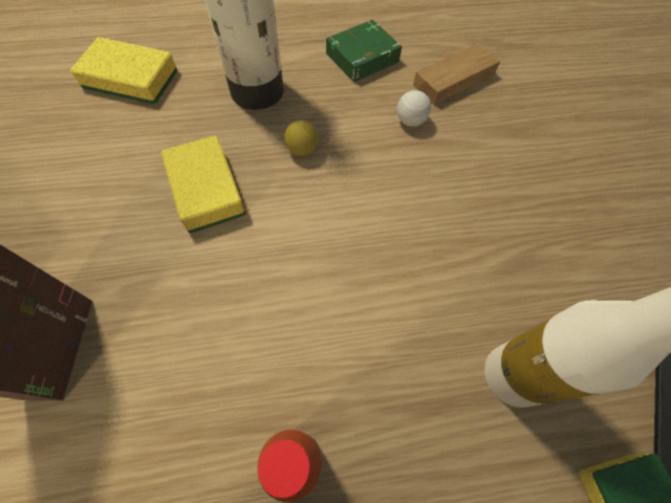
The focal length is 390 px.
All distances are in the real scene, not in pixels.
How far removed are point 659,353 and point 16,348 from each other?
445 millimetres

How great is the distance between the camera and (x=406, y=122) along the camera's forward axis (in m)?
0.508

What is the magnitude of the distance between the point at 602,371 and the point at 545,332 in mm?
46

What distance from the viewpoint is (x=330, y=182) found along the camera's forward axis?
0.483m

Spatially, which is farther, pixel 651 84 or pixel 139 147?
pixel 651 84

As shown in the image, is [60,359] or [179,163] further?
[179,163]

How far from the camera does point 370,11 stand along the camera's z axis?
638 millimetres

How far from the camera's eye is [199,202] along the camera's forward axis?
0.428 metres

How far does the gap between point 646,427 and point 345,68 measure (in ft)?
1.805

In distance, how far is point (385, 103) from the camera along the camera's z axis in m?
0.546

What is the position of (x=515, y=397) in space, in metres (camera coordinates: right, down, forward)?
(0.161, 0.131, 0.347)

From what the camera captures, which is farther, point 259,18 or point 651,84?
point 651,84

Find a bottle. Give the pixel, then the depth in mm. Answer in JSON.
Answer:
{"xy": [289, 465], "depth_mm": 231}

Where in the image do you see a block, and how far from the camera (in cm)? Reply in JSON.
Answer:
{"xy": [455, 73], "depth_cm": 54.1}

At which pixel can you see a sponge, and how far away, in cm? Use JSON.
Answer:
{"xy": [125, 70], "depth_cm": 51.9}

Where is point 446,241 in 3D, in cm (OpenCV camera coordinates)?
(12.8, -1.2, 45.0)

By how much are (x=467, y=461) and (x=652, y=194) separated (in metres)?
0.407

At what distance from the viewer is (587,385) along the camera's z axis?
25.6 centimetres

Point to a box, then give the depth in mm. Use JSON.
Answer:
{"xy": [363, 50], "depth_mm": 553}

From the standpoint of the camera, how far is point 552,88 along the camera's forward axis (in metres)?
0.567

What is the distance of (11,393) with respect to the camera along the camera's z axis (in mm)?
310
